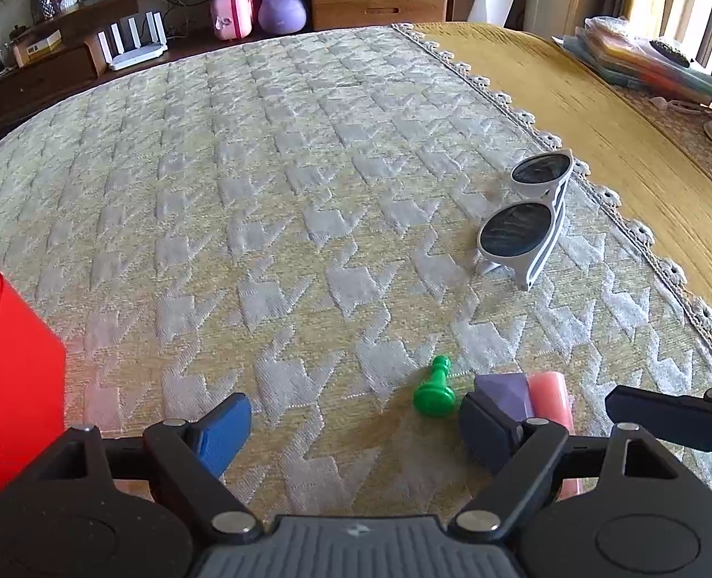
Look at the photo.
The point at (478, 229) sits 22 cm from the camera.
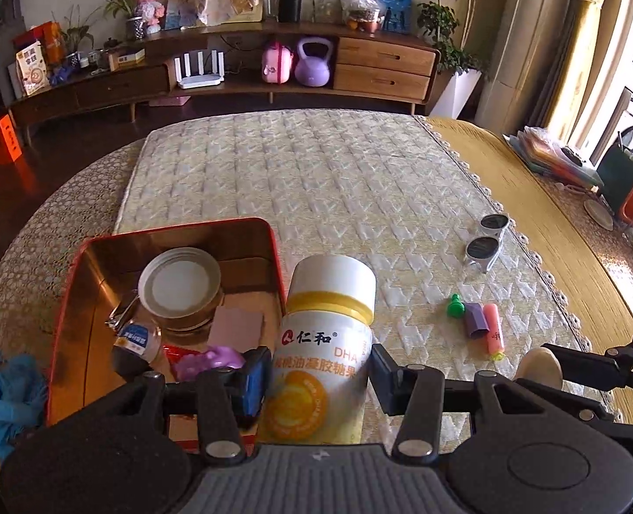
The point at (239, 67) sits 162 cm from the camera.
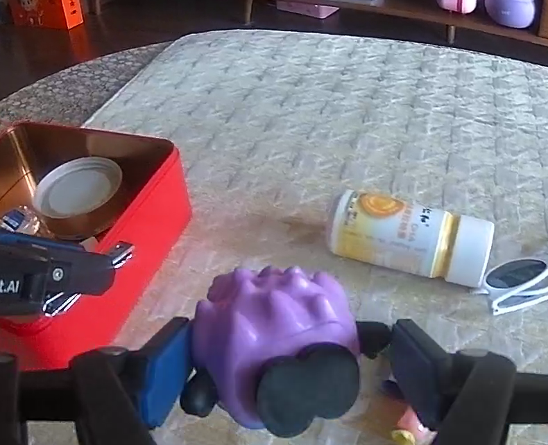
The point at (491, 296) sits 30 cm from the camera.
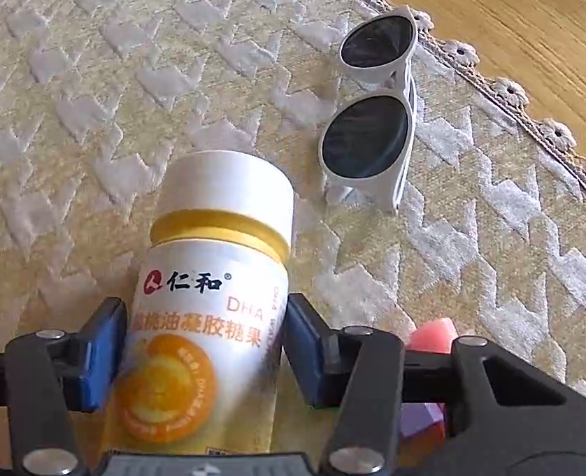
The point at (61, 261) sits 19 cm from the camera.
